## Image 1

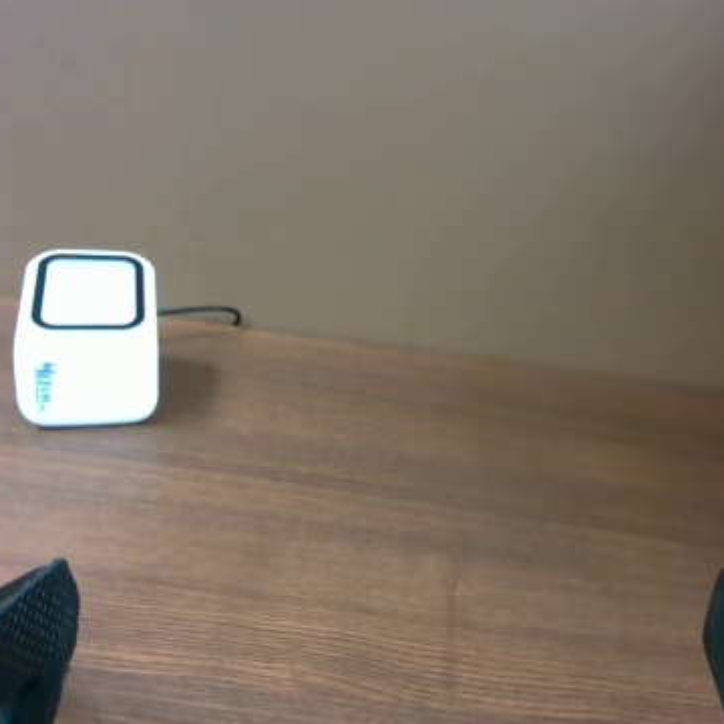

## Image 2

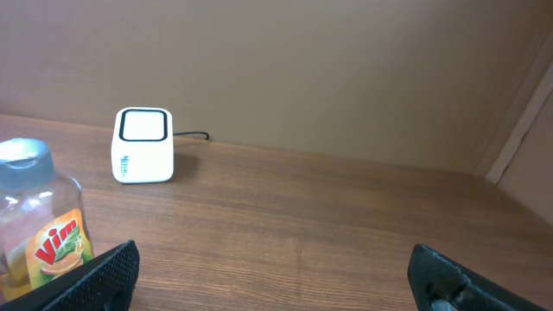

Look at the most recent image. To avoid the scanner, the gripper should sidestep right.
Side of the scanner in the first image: left.
